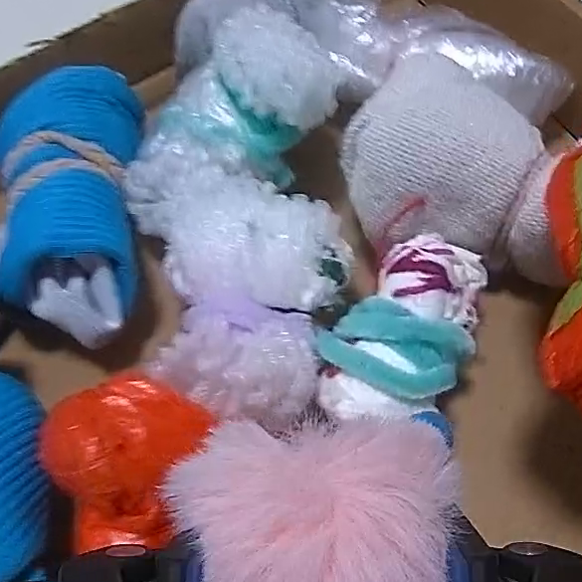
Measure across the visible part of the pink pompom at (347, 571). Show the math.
Actual size: about 3.7 cm
Edge pixels: (203, 571), (446, 571)
Apparent size = 446 - 203 = 243 px
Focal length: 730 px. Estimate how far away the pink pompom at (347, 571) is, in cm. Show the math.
Distance = focal length * actual size / apparent size = 730 * 3.7 / 243 = 11.1 cm
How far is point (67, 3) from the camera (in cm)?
27.1
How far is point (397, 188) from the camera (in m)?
0.18
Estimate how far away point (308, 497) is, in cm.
11.6
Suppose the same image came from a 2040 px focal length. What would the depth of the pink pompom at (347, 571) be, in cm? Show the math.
Distance = focal length * actual size / apparent size = 2040 * 3.7 / 243 = 31.1 cm
